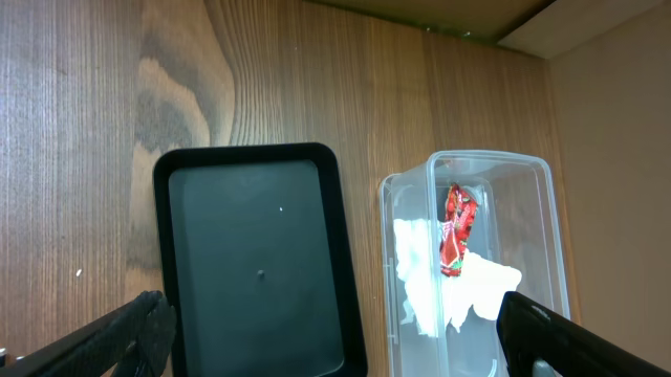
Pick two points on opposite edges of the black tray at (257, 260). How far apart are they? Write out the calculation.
Real span ~ 19.8 cm
Opposite edges: (164, 273), (349, 254)
Span in pixels = sqrt((349 - 164)**2 + (273 - 254)**2) = 186 px
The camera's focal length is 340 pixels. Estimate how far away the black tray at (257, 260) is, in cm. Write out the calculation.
Distance from the camera = focal length * real span / span in pixels = 340 * 19.8 / 186 = 36.2 cm
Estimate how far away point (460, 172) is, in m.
0.446
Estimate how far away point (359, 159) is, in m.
0.439
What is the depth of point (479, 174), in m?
0.467
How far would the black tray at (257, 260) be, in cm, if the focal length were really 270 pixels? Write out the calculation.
Distance from the camera = focal length * real span / span in pixels = 270 * 19.8 / 186 = 28.7 cm
